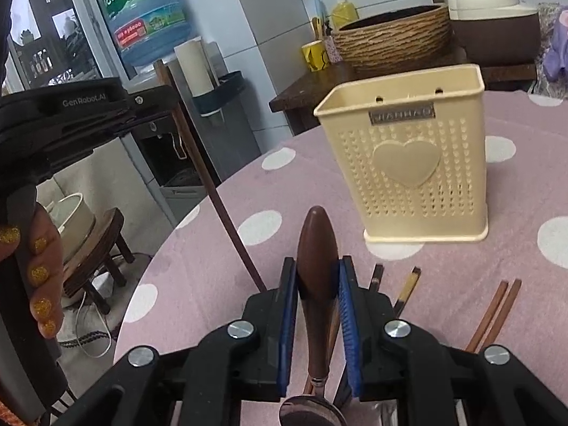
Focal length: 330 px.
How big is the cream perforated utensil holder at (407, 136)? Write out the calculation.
Real size ≈ 16.8 cm
Edge pixels: (398, 74), (403, 242)
Size in the image = √((403 - 398)² + (242 - 74)²) = 168 px
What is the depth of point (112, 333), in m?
0.531
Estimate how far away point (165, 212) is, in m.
1.206
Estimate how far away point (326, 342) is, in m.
0.120
